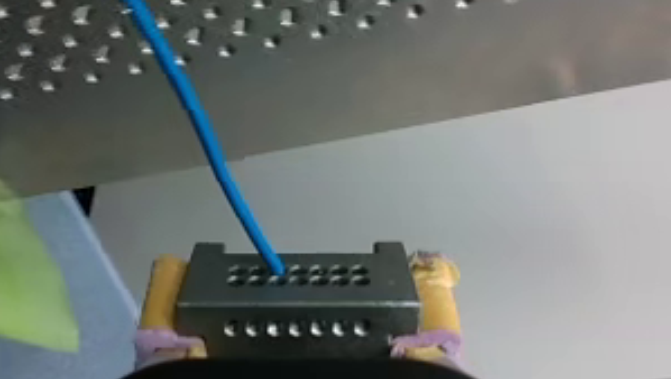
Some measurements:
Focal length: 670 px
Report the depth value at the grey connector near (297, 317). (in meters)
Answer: 0.121 meters
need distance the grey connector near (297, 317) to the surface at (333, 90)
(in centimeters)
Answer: 19.9 centimeters
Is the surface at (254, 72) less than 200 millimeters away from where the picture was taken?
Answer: no
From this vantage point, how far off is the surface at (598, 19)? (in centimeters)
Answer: 29.3 centimeters
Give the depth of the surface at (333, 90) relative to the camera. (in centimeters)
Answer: 30.8 centimeters
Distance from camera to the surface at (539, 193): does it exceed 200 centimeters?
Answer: no
